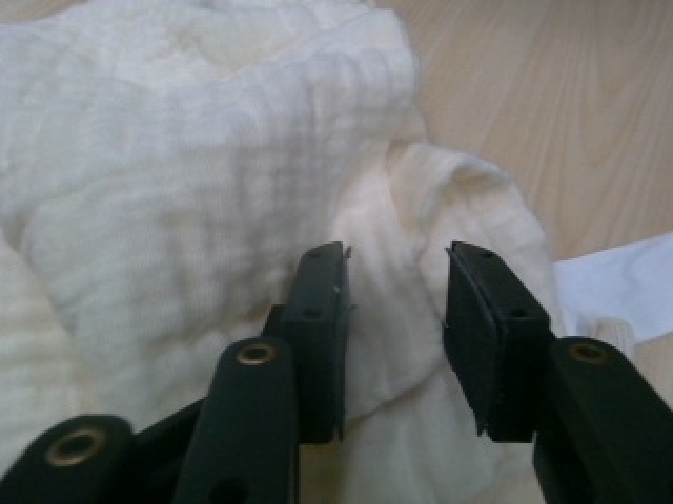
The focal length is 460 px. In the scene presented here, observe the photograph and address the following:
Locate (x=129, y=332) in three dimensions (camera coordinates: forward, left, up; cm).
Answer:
(8.8, 3.9, -1.5)

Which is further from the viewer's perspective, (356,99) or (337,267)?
(356,99)

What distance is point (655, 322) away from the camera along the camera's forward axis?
131 mm

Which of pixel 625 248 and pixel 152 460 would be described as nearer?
pixel 152 460

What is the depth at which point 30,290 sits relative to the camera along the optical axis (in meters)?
0.095

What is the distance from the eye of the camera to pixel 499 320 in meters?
0.072

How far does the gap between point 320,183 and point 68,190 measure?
0.174ft

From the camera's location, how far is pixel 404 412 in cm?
9.9

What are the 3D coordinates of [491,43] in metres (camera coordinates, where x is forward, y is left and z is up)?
(0.189, -0.065, 0.088)

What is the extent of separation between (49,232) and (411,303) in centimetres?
7.4

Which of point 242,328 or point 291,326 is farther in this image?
point 242,328

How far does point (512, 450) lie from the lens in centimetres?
10.8

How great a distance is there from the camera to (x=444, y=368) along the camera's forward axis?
0.317 feet

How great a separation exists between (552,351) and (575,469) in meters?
0.016

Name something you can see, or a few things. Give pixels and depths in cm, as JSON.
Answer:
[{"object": "cloth", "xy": [171, 190], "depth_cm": 9.4}]

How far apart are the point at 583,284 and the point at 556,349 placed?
78mm

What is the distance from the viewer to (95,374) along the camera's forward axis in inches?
3.50

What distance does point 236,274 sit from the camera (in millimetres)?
97
